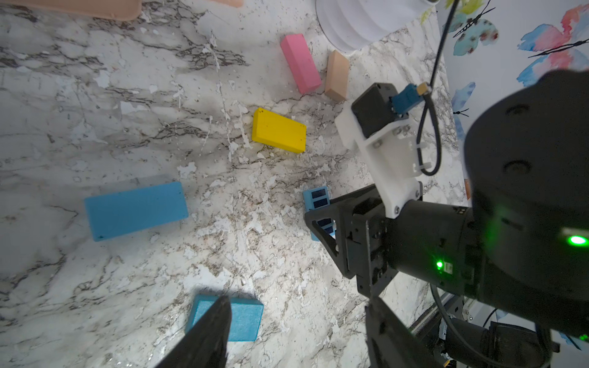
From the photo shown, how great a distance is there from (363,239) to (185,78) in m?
0.20

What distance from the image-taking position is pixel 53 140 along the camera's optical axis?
142mm

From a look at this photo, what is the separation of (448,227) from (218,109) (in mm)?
214

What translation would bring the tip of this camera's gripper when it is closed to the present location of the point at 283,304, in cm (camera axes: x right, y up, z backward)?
(-1.5, -7.0, -13.1)

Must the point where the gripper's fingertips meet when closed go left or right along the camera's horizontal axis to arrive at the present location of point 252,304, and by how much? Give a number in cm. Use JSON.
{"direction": "left", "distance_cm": 4.3}

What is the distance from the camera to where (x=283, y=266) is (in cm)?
23.0

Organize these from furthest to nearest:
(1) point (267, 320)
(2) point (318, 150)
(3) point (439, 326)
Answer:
(3) point (439, 326), (2) point (318, 150), (1) point (267, 320)

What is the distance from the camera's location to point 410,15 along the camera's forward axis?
24.5 cm

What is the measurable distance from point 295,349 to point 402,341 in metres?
0.21

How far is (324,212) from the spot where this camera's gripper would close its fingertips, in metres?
0.09

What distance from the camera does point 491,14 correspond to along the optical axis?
52.5 centimetres

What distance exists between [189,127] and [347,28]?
23.6cm

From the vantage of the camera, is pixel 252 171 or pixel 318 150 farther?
pixel 318 150

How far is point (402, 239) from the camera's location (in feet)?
0.49

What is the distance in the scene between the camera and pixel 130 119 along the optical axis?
16.7cm

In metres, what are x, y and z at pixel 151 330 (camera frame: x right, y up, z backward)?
(-0.115, -0.105, -0.162)

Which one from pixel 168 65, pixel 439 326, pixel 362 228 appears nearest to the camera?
pixel 362 228

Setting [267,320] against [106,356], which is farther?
[267,320]

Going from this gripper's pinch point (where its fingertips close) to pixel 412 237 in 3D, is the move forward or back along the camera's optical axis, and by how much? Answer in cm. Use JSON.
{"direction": "forward", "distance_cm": 5.0}

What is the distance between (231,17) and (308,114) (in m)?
0.13

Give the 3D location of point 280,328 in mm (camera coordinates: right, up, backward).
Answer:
(-18, -142, -222)

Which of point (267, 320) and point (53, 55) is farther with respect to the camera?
point (267, 320)

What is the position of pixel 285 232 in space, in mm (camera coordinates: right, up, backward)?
(-14, -48, -235)

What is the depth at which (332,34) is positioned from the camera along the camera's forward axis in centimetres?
29.4

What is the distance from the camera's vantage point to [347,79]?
303 millimetres

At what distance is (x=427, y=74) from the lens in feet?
1.57
